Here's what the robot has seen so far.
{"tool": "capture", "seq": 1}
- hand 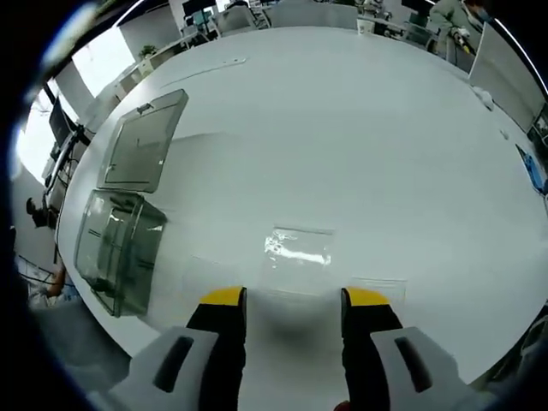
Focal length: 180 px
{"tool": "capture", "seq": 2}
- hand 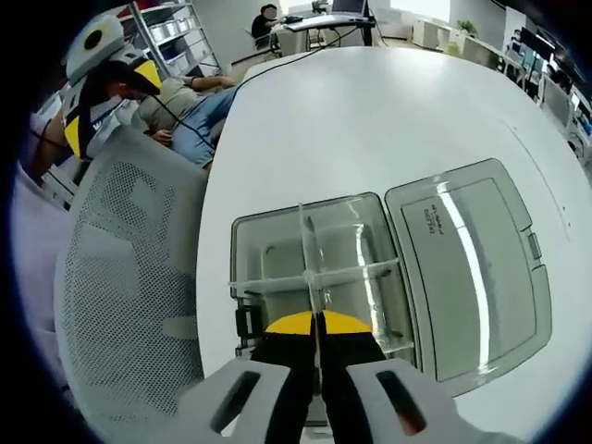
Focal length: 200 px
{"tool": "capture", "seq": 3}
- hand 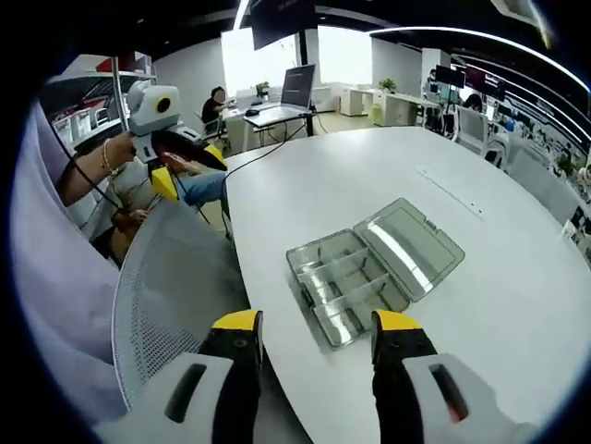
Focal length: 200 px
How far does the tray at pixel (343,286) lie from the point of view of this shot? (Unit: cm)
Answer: 29.4 centimetres
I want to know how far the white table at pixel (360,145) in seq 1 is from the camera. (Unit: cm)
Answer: 17.3 centimetres
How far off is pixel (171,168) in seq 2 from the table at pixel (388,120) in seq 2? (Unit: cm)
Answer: 32.0 centimetres
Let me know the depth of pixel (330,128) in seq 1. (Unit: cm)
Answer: 18.7 centimetres
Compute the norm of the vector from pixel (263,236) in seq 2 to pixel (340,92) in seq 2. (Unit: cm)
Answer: 29.4 centimetres
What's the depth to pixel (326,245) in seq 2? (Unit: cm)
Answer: 17.5 centimetres
